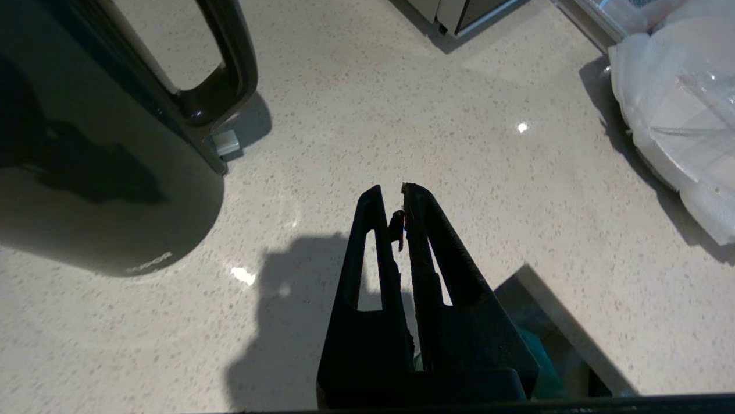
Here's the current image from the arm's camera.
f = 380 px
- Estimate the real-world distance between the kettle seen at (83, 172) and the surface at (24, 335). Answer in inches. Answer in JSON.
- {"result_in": 7.2}
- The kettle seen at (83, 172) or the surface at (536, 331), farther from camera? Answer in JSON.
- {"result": "surface at (536, 331)"}
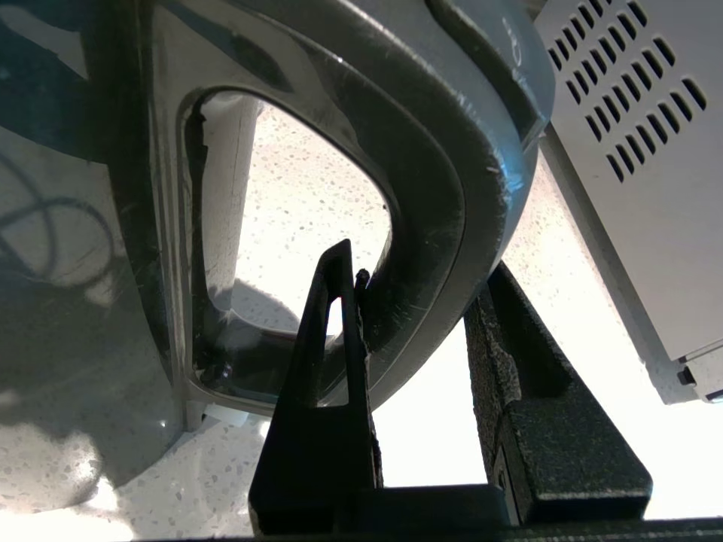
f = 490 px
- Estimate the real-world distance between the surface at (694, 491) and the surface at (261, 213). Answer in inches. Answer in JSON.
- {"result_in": 12.6}
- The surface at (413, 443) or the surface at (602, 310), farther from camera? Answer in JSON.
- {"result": "surface at (602, 310)"}
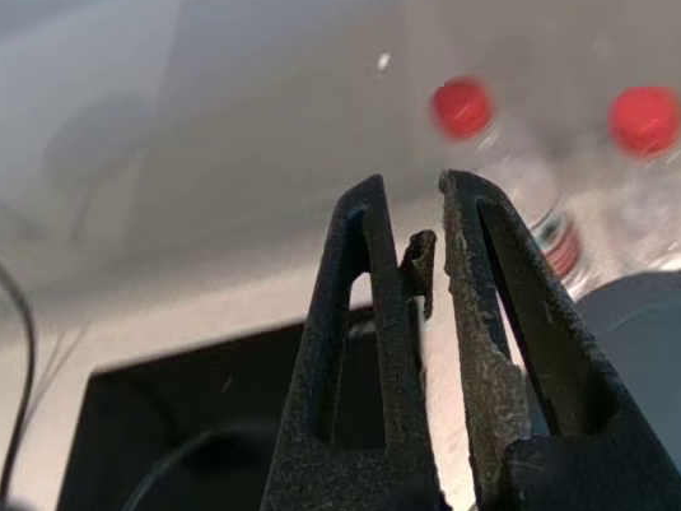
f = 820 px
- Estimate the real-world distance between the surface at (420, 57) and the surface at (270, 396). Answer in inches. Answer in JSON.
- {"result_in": 10.7}
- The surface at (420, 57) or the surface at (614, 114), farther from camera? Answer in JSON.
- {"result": "surface at (420, 57)"}
